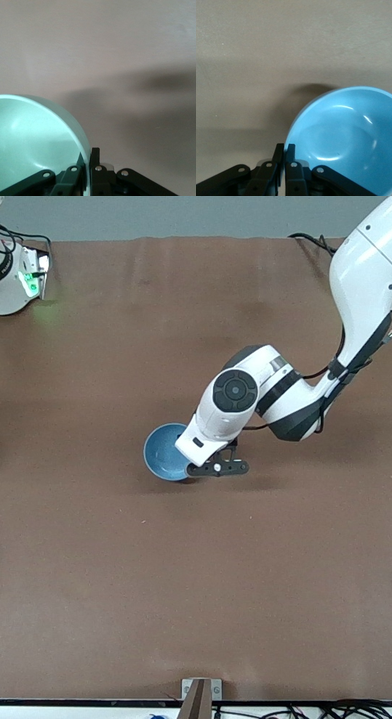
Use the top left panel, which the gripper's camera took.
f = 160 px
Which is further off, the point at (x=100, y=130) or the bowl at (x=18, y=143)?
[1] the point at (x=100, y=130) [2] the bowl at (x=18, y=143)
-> [1]
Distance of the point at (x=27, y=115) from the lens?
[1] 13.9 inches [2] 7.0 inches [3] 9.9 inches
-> [2]
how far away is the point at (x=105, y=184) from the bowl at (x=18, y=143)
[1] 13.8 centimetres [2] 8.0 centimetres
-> [1]
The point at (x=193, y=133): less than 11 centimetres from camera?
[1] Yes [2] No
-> [2]
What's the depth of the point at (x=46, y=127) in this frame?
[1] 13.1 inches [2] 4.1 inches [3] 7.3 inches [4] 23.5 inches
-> [3]
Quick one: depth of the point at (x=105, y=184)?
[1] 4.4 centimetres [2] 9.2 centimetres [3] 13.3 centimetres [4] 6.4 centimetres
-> [2]
